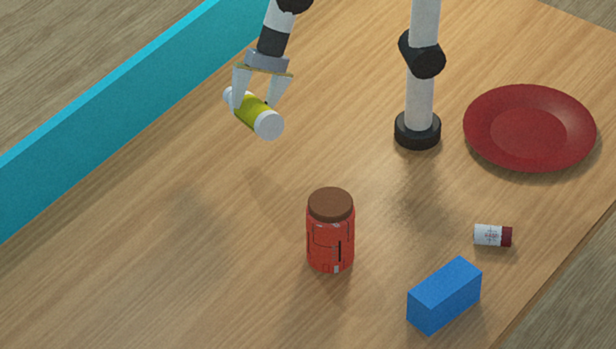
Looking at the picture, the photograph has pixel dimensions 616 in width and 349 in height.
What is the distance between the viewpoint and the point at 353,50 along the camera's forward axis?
2.774 metres

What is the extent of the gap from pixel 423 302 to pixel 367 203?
29.5 cm

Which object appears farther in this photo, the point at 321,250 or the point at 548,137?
the point at 548,137

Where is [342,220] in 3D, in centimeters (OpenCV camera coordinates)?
(5.3, 7.1, 228.5)

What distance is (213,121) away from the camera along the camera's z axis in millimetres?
2632

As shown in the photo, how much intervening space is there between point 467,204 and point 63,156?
0.679 metres

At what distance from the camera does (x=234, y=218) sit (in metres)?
2.456

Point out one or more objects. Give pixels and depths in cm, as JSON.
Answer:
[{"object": "plate", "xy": [529, 128], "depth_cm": 260.4}, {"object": "block", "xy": [444, 295], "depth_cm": 224.2}]

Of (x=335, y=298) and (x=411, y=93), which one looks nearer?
(x=335, y=298)

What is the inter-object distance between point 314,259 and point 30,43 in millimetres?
1936

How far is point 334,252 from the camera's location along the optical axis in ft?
7.621

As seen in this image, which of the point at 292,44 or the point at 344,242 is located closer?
the point at 344,242

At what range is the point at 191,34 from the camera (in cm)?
261.6

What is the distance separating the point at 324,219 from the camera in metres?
2.277

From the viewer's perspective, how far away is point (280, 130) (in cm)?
239.6

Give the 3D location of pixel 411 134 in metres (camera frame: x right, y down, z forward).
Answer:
(0.179, -0.070, 2.550)

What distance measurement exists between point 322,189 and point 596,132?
553 mm

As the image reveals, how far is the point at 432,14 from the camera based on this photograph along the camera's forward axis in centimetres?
238.5
